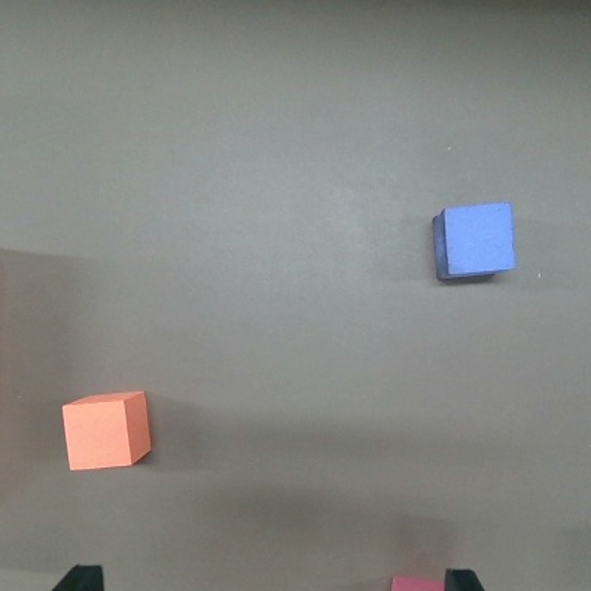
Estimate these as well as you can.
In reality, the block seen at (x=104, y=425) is 7.7 cm wide.
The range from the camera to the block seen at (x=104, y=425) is 53.6 cm.
